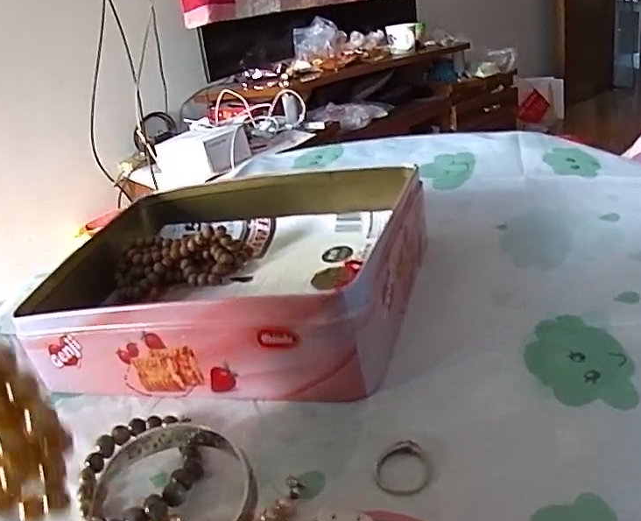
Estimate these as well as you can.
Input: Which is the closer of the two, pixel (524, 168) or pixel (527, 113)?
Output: pixel (524, 168)
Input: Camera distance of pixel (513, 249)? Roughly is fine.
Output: 28 cm
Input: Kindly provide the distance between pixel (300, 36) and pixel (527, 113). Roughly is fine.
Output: 137 cm
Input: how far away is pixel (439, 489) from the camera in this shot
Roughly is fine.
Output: 16 cm
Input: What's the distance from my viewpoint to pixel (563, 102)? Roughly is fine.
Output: 270 cm
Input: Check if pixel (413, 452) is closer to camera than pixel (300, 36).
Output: yes
